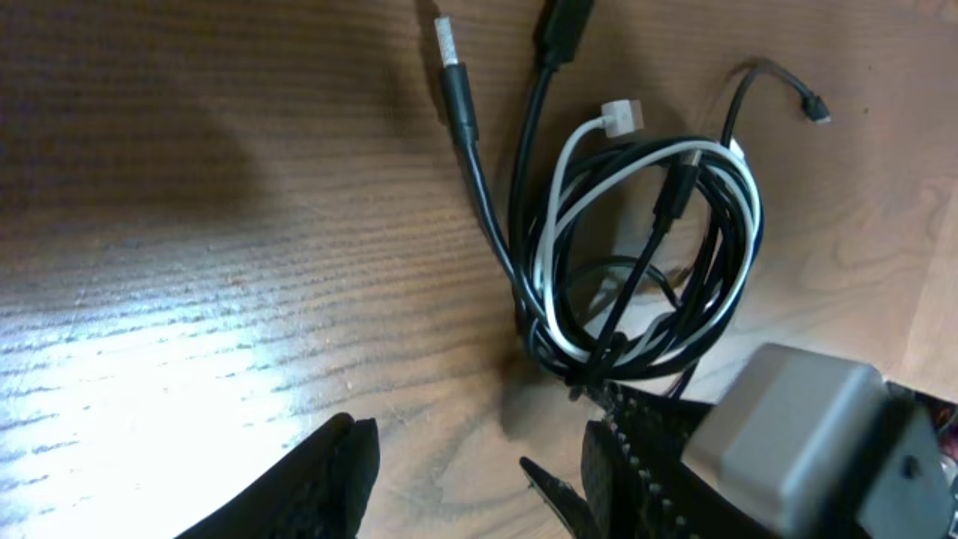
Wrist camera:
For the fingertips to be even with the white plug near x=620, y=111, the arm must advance 0.134 m.
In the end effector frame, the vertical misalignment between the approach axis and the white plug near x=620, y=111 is 0.043 m up.
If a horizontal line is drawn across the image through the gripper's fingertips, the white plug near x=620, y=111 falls above it.
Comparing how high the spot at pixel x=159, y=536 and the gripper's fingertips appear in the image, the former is lower.
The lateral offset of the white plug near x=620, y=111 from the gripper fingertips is 0.057 m to the right.
